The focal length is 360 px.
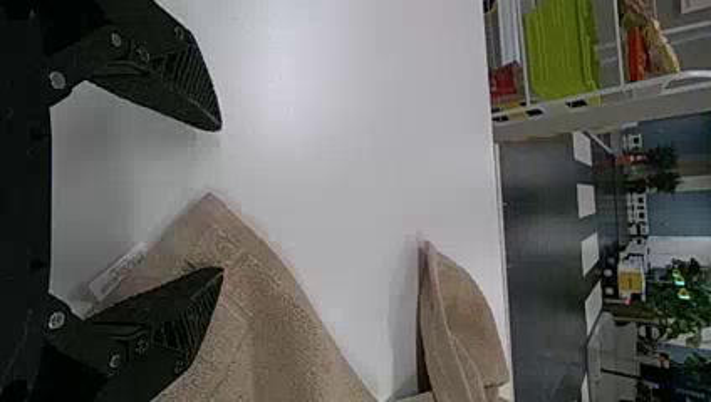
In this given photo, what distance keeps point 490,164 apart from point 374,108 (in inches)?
10.54

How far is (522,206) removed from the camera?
3.374 meters

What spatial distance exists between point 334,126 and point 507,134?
2457mm

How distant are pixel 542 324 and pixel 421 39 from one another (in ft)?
13.113

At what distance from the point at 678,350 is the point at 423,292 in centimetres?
925.8

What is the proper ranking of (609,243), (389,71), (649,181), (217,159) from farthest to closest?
(649,181) → (609,243) → (389,71) → (217,159)

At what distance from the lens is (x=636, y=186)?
10.643 meters

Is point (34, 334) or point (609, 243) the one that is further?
point (609, 243)

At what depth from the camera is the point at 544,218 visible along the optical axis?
156.95 inches

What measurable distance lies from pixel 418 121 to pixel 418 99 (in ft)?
0.077

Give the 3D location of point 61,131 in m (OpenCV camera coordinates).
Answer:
(-0.117, -0.027, 0.143)

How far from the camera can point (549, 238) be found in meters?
4.100

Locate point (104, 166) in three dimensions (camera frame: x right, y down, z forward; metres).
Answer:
(-0.107, -0.014, 0.153)

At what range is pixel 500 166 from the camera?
2.981 metres

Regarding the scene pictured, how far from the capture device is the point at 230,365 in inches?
7.38

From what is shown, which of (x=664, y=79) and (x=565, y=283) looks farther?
(x=565, y=283)

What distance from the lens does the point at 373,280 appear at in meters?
0.290

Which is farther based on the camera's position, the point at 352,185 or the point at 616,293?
the point at 616,293

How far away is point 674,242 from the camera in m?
9.758

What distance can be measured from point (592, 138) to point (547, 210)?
4.471 meters

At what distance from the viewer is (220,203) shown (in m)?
0.188

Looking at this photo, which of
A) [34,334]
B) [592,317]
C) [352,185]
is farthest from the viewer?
[592,317]

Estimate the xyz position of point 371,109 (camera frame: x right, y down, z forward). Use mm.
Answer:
(13, -75, 303)
